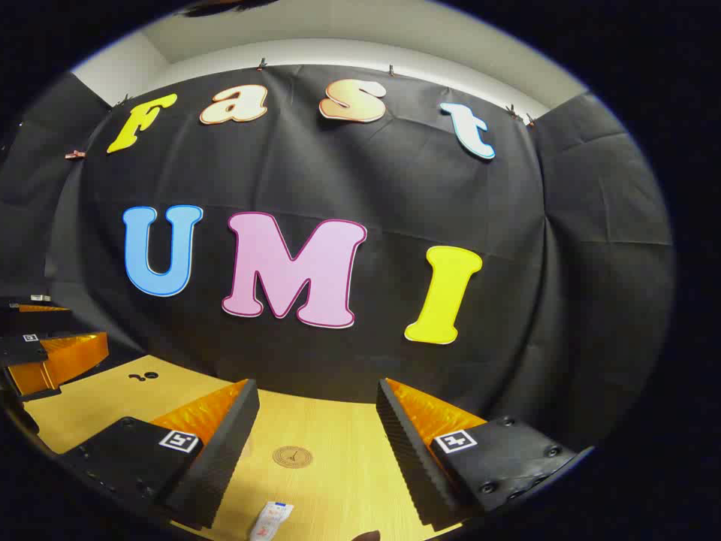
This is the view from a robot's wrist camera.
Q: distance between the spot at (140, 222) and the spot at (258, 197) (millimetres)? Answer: 375mm.
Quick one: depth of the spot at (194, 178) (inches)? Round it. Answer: 20in.
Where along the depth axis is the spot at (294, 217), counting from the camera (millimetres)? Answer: 558mm.
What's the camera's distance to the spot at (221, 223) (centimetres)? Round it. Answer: 53cm.
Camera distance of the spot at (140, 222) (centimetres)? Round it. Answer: 46cm.
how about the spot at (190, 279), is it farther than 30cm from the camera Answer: Yes.
